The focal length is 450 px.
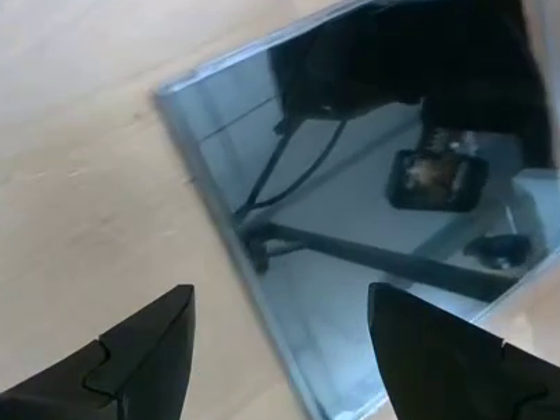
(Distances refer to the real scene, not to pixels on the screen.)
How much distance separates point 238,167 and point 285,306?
49mm

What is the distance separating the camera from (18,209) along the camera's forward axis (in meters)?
0.107

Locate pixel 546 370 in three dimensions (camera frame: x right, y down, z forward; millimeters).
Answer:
(37, 23, 67)

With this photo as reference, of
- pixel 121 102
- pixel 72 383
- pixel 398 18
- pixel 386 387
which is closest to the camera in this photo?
pixel 72 383

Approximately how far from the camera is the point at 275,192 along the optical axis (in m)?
0.144

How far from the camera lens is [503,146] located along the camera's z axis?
0.635 ft

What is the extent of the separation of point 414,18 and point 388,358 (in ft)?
0.400

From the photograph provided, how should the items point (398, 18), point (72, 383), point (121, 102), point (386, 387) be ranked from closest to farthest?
point (72, 383) < point (386, 387) < point (121, 102) < point (398, 18)

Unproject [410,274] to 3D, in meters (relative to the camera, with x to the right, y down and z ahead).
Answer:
(0.049, 0.025, 0.177)

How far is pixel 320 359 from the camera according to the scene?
0.520ft

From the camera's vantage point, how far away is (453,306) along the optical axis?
189mm

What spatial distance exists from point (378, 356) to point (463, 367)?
0.033 metres

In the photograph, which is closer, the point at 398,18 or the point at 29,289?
the point at 29,289

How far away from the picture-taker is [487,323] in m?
0.199

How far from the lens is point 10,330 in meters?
0.108

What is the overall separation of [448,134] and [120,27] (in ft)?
0.405

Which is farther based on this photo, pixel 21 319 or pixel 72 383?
pixel 21 319

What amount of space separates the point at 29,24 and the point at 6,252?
0.057 m

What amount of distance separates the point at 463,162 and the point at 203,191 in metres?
0.107

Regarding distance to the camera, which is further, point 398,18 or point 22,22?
point 398,18

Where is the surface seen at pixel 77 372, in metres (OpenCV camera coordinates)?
(-0.029, 0.023, 0.060)

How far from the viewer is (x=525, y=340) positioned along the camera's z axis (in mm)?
214

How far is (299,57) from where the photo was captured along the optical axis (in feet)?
0.471
